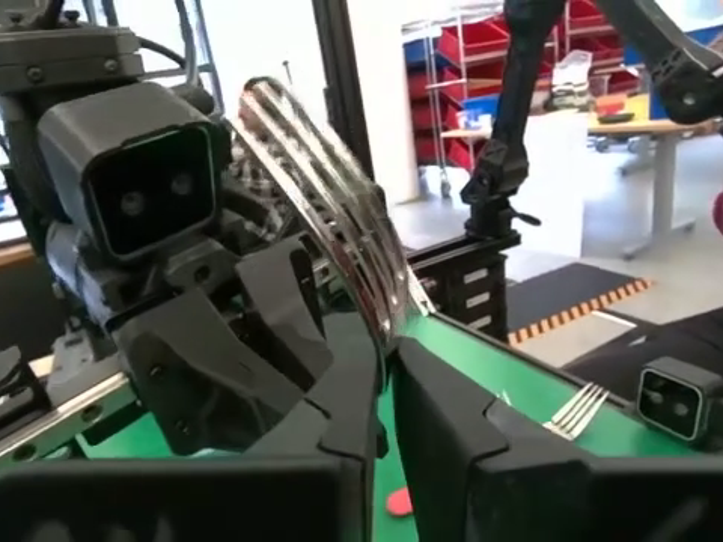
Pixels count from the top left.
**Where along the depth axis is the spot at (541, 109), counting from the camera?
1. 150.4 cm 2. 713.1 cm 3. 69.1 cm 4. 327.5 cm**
4

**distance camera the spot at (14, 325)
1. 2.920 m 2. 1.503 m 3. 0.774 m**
2

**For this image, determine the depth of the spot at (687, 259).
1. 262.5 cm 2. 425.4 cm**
1

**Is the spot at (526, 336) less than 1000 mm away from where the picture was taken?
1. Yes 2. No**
2

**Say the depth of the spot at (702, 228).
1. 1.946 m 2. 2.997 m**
2

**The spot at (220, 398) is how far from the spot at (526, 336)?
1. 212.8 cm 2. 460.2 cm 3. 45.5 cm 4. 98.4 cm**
1

